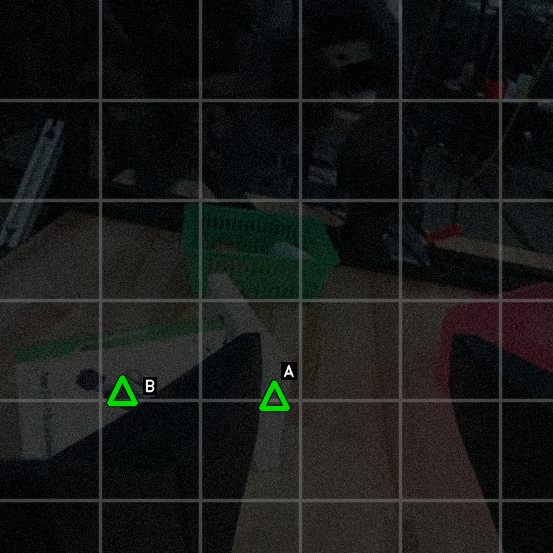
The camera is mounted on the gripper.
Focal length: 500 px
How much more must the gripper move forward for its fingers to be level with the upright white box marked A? Looks like 0.155 metres.
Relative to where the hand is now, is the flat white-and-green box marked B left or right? My answer: left.
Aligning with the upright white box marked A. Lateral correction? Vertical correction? Needs 0.037 metres left and 0.117 metres down to point at the upright white box marked A.
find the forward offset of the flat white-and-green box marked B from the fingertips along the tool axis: Roughly 0.153 metres ahead of the tips.
